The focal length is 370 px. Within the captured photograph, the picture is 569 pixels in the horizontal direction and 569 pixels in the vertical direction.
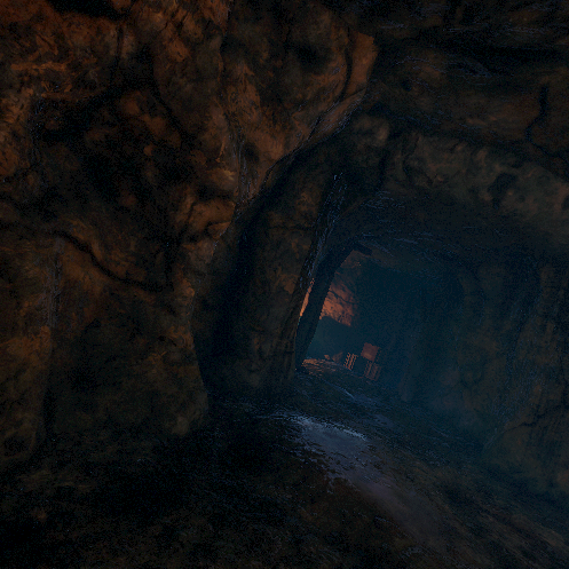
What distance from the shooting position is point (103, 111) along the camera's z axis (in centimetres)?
356

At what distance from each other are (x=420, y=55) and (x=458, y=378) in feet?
30.5

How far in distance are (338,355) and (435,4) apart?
1315 cm

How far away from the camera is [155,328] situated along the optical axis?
12.9 feet

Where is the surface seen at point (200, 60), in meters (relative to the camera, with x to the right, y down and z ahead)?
(-0.77, -2.07, 3.48)

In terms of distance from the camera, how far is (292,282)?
6.39 m

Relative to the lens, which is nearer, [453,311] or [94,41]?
[94,41]

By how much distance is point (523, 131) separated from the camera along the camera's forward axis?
5.41 meters

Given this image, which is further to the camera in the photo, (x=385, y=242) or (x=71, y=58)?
(x=385, y=242)

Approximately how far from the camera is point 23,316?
254 centimetres

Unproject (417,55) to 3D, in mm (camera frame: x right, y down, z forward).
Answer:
(1609, -2756, 4497)

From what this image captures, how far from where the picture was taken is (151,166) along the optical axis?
3977 millimetres

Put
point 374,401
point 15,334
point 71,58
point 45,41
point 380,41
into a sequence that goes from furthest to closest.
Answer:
1. point 374,401
2. point 380,41
3. point 71,58
4. point 45,41
5. point 15,334

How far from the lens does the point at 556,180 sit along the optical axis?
6.09 m

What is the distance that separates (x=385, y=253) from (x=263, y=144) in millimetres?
8333

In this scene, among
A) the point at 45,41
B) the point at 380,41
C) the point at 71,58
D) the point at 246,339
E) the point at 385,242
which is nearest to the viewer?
the point at 45,41

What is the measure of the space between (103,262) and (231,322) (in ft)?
9.10

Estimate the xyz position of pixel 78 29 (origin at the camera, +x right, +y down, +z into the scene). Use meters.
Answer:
(-1.50, -1.85, 2.75)

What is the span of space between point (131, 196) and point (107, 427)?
7.99ft

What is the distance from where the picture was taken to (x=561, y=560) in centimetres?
404

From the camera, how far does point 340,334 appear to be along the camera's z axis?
51.5 ft

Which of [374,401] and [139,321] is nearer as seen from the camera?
[139,321]

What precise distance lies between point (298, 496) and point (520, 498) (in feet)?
15.3
